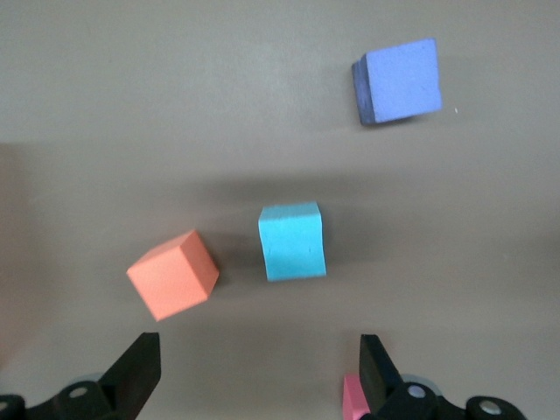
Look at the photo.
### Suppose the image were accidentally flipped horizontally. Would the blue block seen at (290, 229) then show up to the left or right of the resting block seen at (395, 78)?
Right

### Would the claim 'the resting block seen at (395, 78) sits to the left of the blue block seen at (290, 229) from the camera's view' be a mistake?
Yes

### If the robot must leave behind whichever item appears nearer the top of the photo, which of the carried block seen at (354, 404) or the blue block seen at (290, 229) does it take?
The carried block

